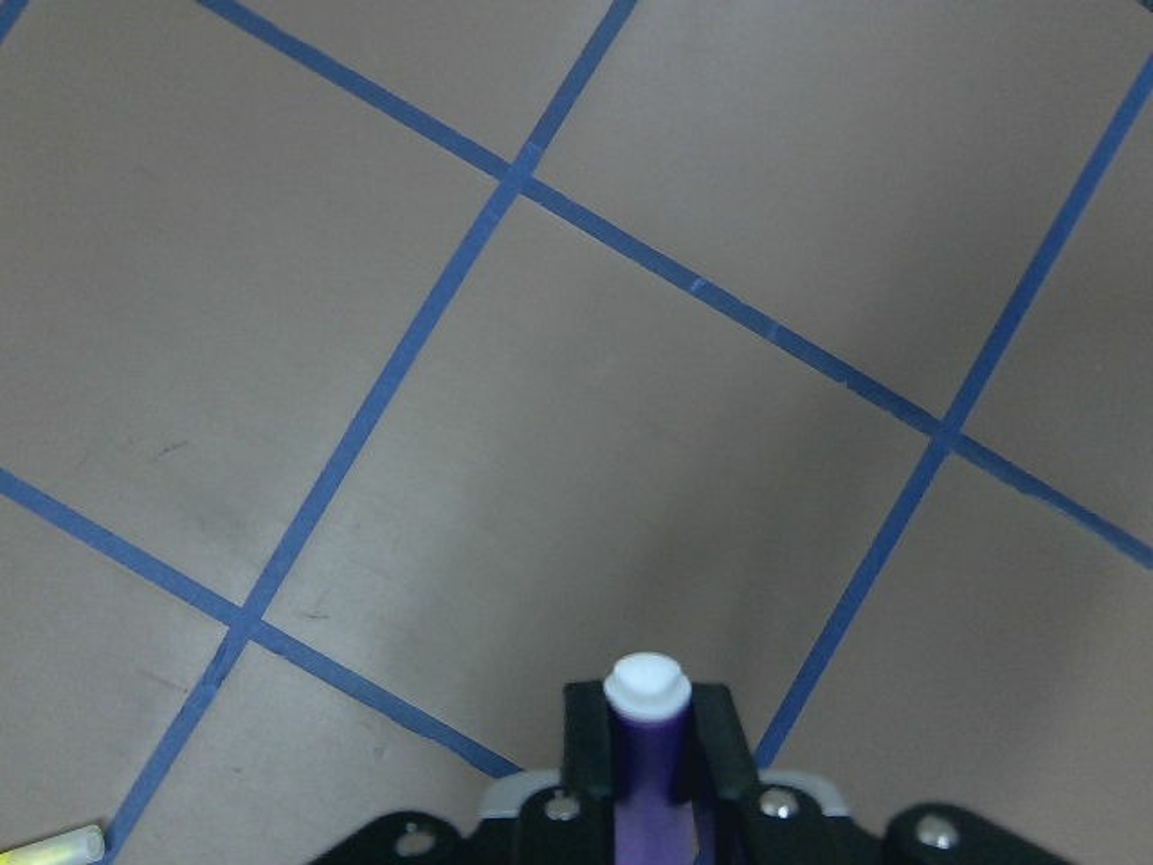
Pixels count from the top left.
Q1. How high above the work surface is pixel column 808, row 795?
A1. It's 0.28 m up.

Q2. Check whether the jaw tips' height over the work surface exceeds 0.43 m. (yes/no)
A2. No.

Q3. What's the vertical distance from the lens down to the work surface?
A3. The camera is at 0.39 m.

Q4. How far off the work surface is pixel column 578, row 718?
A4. It's 0.25 m up.

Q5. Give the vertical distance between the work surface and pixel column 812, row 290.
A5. It's 0.00 m up.

